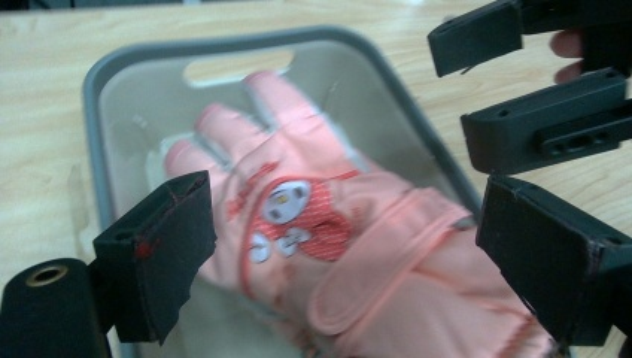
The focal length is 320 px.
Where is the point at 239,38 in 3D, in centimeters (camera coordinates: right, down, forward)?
(-5.1, -9.5, 21.8)

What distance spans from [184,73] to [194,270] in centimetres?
18.2

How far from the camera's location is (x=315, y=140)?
15.5 centimetres

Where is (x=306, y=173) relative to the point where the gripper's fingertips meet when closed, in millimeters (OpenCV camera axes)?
(-14, -9, 32)

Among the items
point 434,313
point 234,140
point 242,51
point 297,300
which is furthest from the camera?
point 242,51

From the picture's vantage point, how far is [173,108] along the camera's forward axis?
243 mm

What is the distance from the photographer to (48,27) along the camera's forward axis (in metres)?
0.306

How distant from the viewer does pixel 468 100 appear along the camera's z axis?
37.0 centimetres

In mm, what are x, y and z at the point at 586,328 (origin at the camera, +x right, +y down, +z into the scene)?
(55, 30, 64)

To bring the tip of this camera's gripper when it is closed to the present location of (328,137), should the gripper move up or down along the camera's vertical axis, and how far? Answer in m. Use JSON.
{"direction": "up", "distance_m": 0.026}

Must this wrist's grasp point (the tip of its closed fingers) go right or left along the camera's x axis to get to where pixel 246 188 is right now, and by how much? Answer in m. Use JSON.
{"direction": "left", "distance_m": 0.041}

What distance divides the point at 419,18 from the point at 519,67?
0.147 meters

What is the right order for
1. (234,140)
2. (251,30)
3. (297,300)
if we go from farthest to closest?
(251,30) > (234,140) > (297,300)

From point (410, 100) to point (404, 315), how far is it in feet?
0.505

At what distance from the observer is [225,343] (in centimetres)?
19.8

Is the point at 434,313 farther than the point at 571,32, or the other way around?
the point at 571,32

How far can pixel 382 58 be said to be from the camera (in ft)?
0.781

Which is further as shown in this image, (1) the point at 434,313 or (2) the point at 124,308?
(1) the point at 434,313

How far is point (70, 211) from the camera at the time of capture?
0.229m

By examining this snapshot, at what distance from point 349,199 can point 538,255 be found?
0.073m

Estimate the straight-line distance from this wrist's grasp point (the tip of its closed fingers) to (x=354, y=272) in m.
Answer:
0.033

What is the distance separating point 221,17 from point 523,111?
1.165ft

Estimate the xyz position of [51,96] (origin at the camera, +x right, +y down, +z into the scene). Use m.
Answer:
(-0.222, -0.070, 0.270)

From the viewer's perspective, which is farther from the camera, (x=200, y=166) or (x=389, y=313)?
(x=200, y=166)

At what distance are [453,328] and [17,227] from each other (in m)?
0.271

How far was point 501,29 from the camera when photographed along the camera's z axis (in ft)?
0.480

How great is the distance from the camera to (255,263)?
143mm
